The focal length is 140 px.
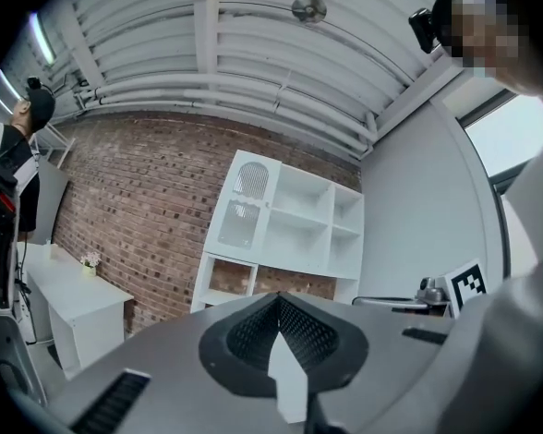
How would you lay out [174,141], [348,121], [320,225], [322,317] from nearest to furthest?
[322,317]
[320,225]
[348,121]
[174,141]

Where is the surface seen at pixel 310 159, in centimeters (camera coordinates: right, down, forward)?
(39.6, -58.7, 131.8)

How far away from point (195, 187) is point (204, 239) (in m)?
0.422

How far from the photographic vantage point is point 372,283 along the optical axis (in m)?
0.975

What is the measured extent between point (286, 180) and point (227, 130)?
0.818 meters

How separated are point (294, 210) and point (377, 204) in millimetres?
854

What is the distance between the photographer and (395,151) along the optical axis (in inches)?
38.66

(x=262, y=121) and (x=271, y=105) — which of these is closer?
(x=271, y=105)

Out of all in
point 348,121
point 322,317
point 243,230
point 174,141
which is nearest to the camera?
point 322,317

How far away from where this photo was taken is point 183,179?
1013 mm

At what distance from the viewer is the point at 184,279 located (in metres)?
0.852

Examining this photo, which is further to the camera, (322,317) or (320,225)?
(320,225)

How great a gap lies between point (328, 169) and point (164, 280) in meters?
1.749

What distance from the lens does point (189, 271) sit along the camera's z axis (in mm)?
876

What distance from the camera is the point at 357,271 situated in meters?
0.810

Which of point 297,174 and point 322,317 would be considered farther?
point 297,174

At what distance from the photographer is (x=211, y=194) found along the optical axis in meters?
1.037

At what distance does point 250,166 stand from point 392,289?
4.459 ft

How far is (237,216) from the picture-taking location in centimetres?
73.1

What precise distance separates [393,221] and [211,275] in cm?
146.2

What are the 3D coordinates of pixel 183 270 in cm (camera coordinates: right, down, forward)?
(-63.6, 38.1, 86.7)

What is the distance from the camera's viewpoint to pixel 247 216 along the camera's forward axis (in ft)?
2.430

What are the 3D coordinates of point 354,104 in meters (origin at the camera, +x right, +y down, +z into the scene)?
(0.854, -1.174, 1.082)
